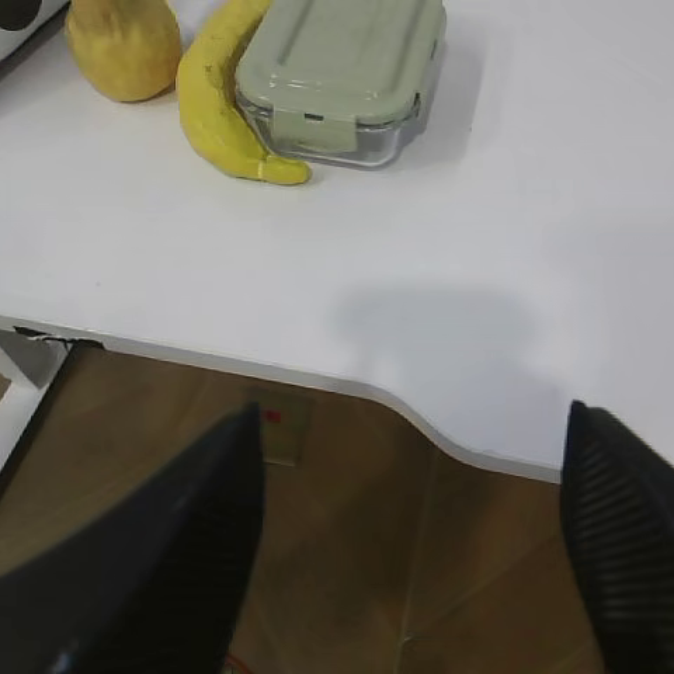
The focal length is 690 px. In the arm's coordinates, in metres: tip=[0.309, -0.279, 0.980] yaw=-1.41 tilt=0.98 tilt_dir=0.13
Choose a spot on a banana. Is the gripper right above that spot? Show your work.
Banana: at (226, 106)
Where the gripper would land: (386, 616)
Error right in the picture ~ -0.093 m
Error up in the picture ~ 0.266 m
Picture right, in the arm's axes = (cos(yaw), sin(yaw)) = (cos(-1.41), sin(-1.41)) = (0.160, -0.987)
Picture up, in the arm's axes = (-sin(yaw), cos(yaw)) = (0.987, 0.160)
Move = error right * picture right + error up * picture up = -0.093 * (0.160, -0.987) + 0.266 * (0.987, 0.160) = (0.248, 0.134) m
New position = tip + move = (0.309, -0.279) + (0.248, 0.134) = (0.557, -0.145) m
Distance to move = sqrt(0.248**2 + 0.134**2) = 0.282 m
Lined up (within 0.02 m)? 0.282 >= 0.02, so no
